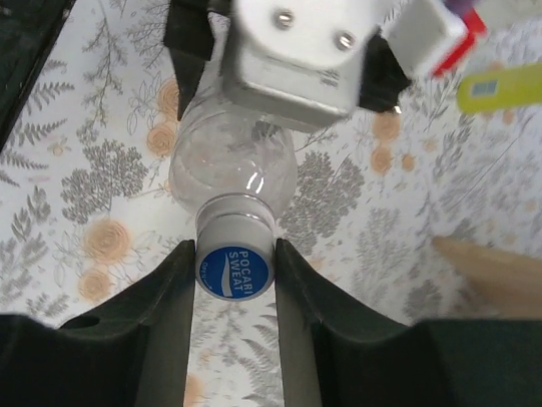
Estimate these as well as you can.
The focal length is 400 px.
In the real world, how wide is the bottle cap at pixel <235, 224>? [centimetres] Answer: Approximately 2.7 centimetres.
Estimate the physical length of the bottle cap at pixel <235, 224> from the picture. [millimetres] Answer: Approximately 39 millimetres.
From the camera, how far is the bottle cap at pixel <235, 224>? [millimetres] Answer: Approximately 137 millimetres.
